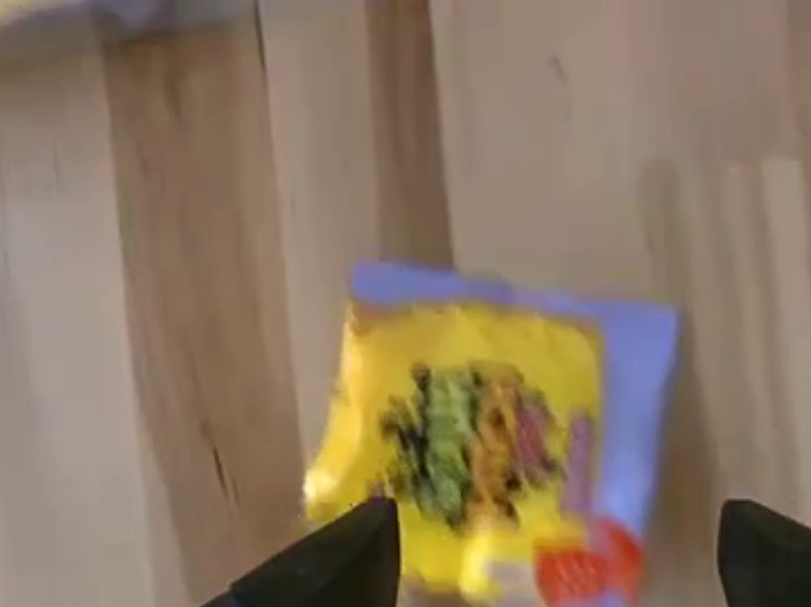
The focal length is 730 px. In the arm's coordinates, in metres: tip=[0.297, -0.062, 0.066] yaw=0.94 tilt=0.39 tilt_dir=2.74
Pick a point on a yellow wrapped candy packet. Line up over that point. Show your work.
Yellow wrapped candy packet: at (486, 459)
Where the gripper would land: (571, 498)
Gap right in the picture ~ -0.020 m
Gap up in the picture ~ 0.010 m
Picture right, in the arm's axes = (cos(yaw), sin(yaw)) = (cos(0.94), sin(0.94)) = (0.590, 0.808)
Picture up, in the arm's axes = (-sin(yaw), cos(yaw)) = (-0.808, 0.590)
Move = gap right * picture right + gap up * picture up = -0.020 * (0.590, 0.808) + 0.010 * (-0.808, 0.590) = (-0.020, -0.010) m
Goal = tip + move = (0.297, -0.062) + (-0.020, -0.010) = (0.277, -0.072) m
Length of the move = sqrt((-0.020)**2 + (-0.010)**2) = 0.022 m
Already lined up (within 0.02 m)? 0.022 >= 0.02, so no
